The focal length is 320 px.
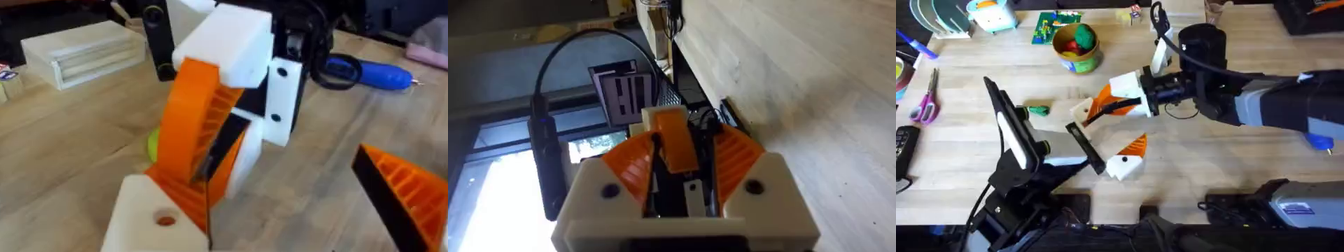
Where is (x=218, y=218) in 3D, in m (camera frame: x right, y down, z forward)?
(-0.006, 0.103, 0.354)

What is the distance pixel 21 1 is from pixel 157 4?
1295 mm

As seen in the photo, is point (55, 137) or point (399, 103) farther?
point (399, 103)

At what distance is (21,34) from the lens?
8.886ft

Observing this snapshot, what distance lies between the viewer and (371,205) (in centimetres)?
39.6

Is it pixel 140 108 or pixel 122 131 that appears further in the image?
pixel 140 108

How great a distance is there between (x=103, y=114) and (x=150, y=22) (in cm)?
22.2

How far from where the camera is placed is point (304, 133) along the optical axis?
503mm

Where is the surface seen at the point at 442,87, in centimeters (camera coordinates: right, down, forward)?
(44.6, -7.9, 68.7)

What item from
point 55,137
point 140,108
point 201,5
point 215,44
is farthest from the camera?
point 140,108

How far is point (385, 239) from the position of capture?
0.36 meters

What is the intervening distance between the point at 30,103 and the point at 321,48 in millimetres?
450

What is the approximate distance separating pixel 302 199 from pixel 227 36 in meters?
0.28

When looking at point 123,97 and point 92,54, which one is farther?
point 92,54

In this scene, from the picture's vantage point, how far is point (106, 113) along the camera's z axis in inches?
19.50

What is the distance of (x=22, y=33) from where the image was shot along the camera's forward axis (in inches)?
107.36

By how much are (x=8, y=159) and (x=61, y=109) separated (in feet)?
0.39

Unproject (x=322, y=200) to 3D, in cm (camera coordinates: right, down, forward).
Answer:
(12.0, 9.0, 39.4)

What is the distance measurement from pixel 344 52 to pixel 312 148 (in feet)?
1.37

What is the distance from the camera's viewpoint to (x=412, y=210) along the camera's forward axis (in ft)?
0.43

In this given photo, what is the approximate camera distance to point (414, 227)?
12.6 centimetres

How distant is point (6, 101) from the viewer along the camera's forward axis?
1.618 feet

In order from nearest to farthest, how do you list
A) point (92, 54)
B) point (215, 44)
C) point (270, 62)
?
1. point (215, 44)
2. point (270, 62)
3. point (92, 54)
